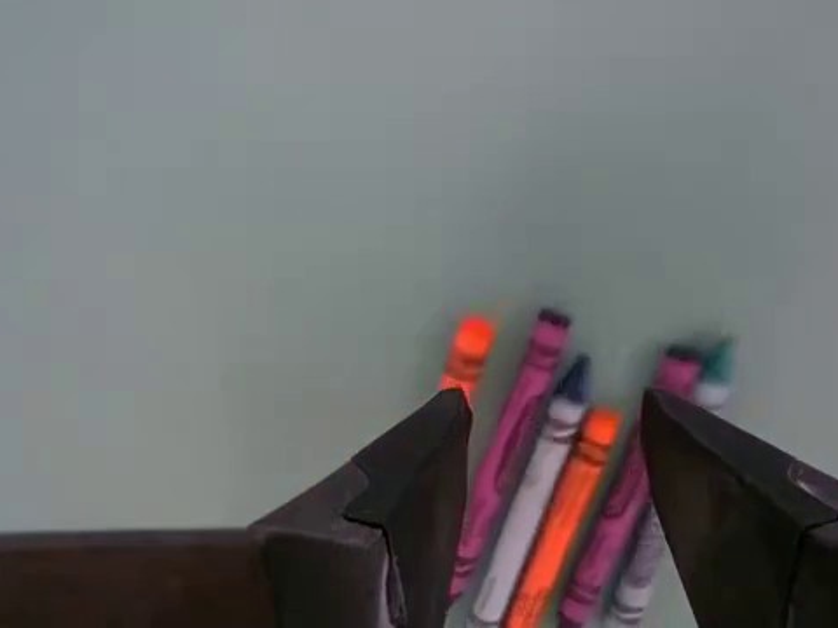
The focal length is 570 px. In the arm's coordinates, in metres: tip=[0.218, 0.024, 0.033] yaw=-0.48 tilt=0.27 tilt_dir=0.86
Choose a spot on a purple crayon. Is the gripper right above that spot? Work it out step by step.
Purple crayon: at (494, 478)
Spot straight below the gripper: (539, 391)
Offset right in the image ≈ -0.011 m
Offset up in the image ≈ -0.022 m
Image right, in the arm's axes = (cos(yaw), sin(yaw)) = (cos(-0.48), sin(-0.48)) = (0.887, -0.462)
Image up, in the arm's axes = (-sin(yaw), cos(yaw)) = (0.462, 0.887)
Move = offset right × image right + offset up × image up = -0.011 × (0.887, -0.462) + (-0.022) × (0.462, 0.887) = (-0.020, -0.014) m
New position = tip + move = (0.218, 0.024) + (-0.020, -0.014) = (0.198, 0.010) m
Distance to move = √((-0.020)² + (-0.014)²) = 0.024 m
Lined up (within 0.02 m)? 0.024 ≥ 0.02, so no
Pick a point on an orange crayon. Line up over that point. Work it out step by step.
Orange crayon: at (580, 477)
Spot straight below the gripper: (539, 391)
Offset right in the image ≈ 0.010 m
Offset up in the image ≈ -0.021 m
Image right, in the arm's axes = (cos(yaw), sin(yaw)) = (cos(-0.48), sin(-0.48)) = (0.887, -0.462)
Image up, in the arm's axes = (-sin(yaw), cos(yaw)) = (0.462, 0.887)
Move = offset right × image right + offset up × image up = 0.010 × (0.887, -0.462) + (-0.021) × (0.462, 0.887) = (-0.001, -0.023) m
New position = tip + move = (0.218, 0.024) + (-0.001, -0.023) = (0.217, 0.001) m
Distance to move = √((-0.001)² + (-0.023)²) = 0.023 m
Lined up already (within 0.02 m)? 0.023 ≥ 0.02, so no
